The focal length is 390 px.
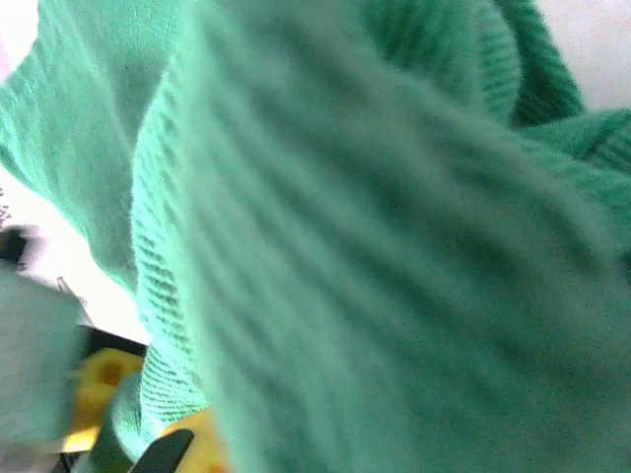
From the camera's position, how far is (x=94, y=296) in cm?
45.1

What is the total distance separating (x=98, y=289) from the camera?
421mm

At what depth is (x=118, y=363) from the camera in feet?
0.491
